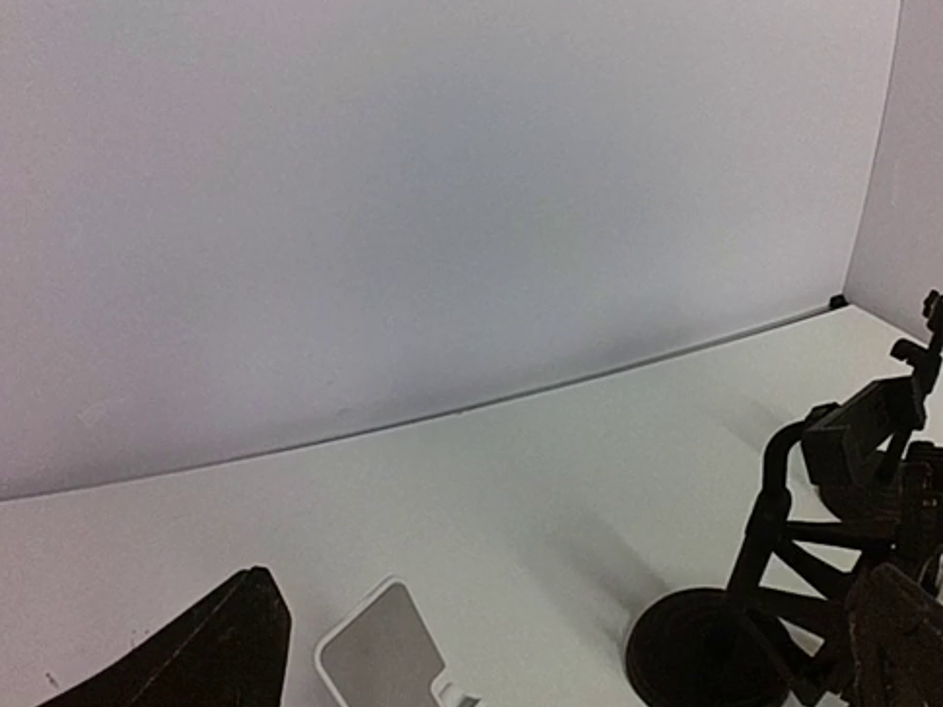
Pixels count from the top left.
**What's the planar correction from the current tool axis to the black clamp stand @ x=714, y=663? Answer in a sentence.**
That's 9.4 cm to the right and 28.8 cm down.

**How far ahead of the fingertips, along the approach axis, is the black clamp stand @ x=714, y=663? Tell me briefly.**
About 16.5 cm along the axis.

